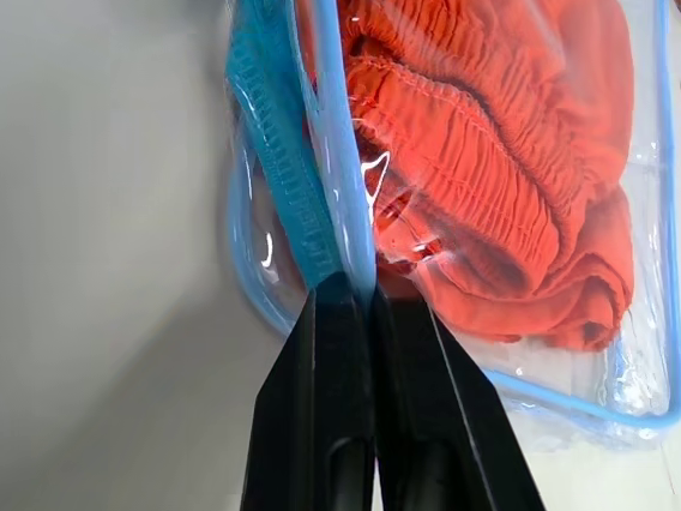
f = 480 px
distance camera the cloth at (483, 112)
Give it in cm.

12.1

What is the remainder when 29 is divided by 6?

The remainder is five

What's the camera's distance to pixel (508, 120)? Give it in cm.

12.6

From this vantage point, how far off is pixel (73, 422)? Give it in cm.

9.4

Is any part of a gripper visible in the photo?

Yes, black gripper fingers are visible at the bottom of the photo.

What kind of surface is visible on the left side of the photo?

A plain, light grey surface

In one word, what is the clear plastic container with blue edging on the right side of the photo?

Bag

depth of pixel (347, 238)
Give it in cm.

8.5

